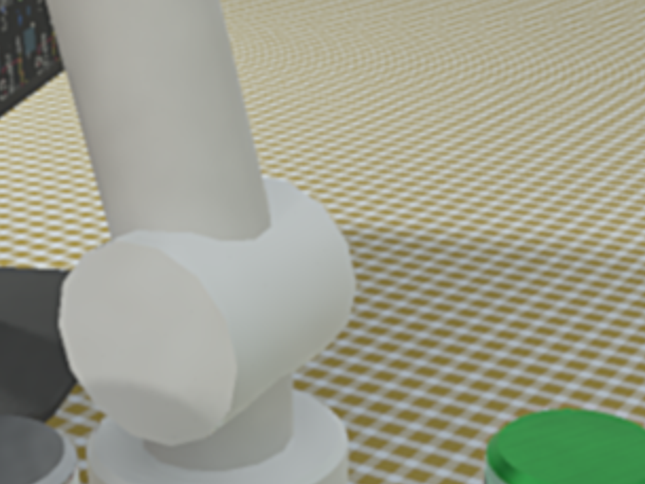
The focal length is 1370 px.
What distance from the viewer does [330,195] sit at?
1.128 meters

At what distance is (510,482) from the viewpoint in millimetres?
467

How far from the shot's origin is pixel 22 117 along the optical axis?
1.363m

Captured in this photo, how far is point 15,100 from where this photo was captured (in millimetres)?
910

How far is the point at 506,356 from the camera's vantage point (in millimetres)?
837

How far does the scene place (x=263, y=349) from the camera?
23.69 inches

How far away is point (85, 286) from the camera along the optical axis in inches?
24.23
